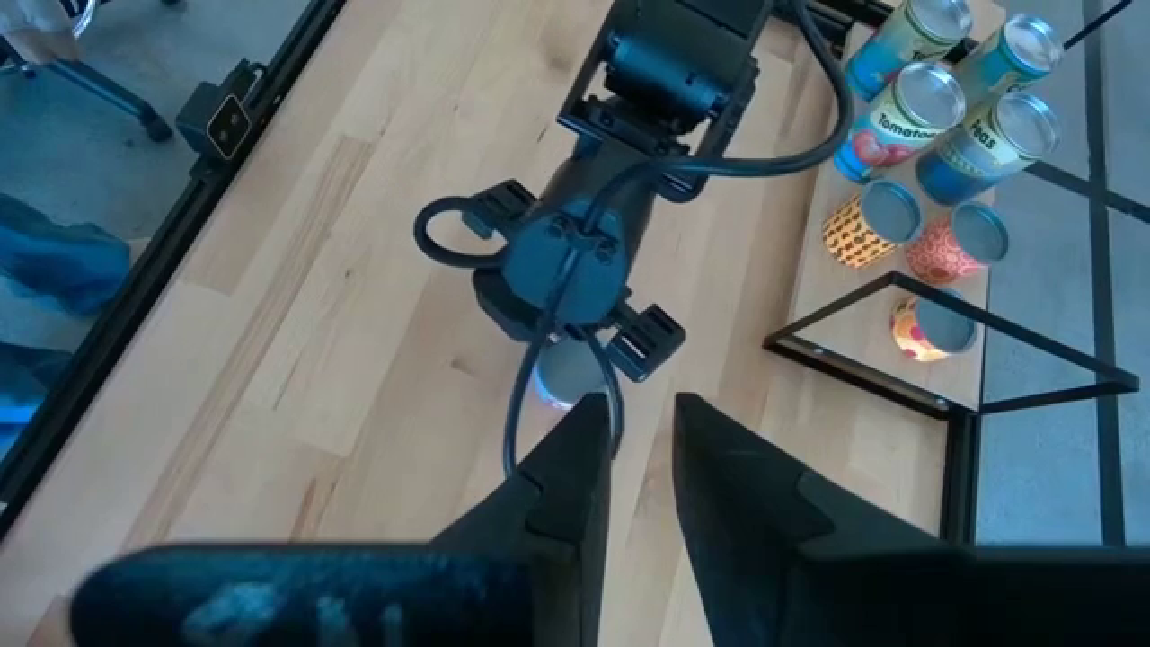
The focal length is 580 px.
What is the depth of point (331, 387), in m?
0.471
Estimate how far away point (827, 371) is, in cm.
57.0
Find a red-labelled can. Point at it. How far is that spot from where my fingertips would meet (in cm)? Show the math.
Where the fingertips would meet: at (628, 419), depth: about 10.9 cm
Red-labelled can: at (960, 245), depth: about 52.0 cm
Ahead = object depth - fingertip depth = 52.0 - 10.9 = 41.1 cm
Right of the fingertips: about 34.0 cm
Down from the fingertips: about -8.6 cm
Total distance = sqrt(ahead^2 + right^2 + down^2) = sqrt(41.1^2 + 34.0^2 + (-8.6)^2) = 54.0 cm
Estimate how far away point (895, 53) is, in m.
0.568
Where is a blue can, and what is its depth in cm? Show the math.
Pixel: (1012, 62)
Edge pixels: (995, 34), (1022, 87)
Span in the image = sqrt((1022 - 995)^2 + (87 - 34)^2) = 59 px
Actual span: about 5.8 cm
Distance = focal length * actual span / span in the image = 580 * 5.8 / 59 = 57.0 cm
